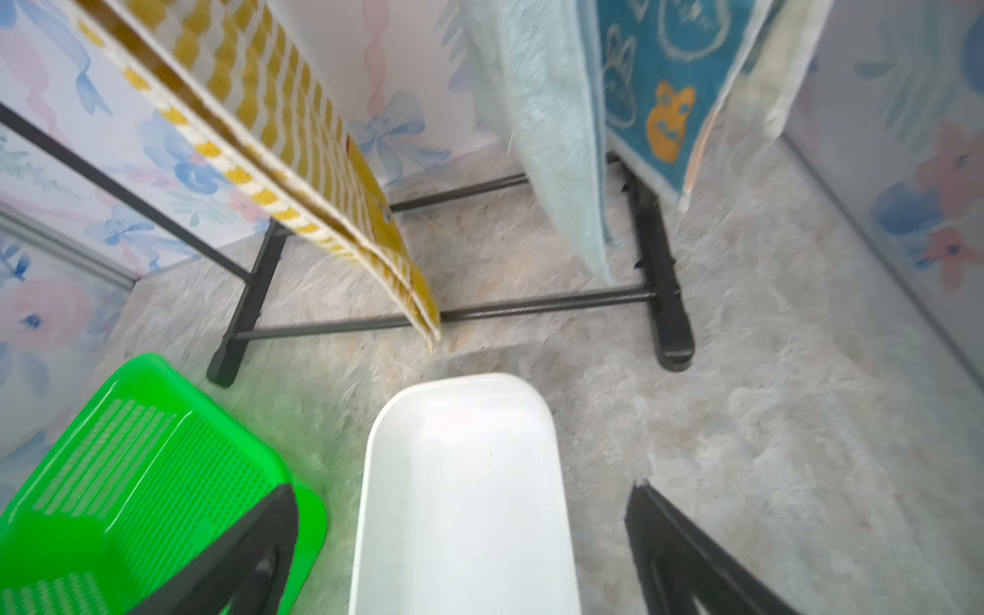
1. Report the blue bunny towel located at x=678, y=45's offset above or below the gripper's aim line in the end effector's frame. Use inches. Answer in a sentence.
From the hand camera's perspective, the blue bunny towel located at x=678, y=45 is offset from the gripper centerline by 4.9 in up.
2. How far must I translate sideways so my jaws align with the blue bunny towel located at x=678, y=45, in inches? Answer in a sentence.
I need to move sideways to line up with the blue bunny towel located at x=678, y=45, and the move is 4.6 in right.
3. fingertips to the blue bunny towel located at x=678, y=45, forward component along the tool axis only, in inches? Answer in a sentence.
The remaining forward travel before the fingers are even with the blue bunny towel located at x=678, y=45 is 7.0 in.
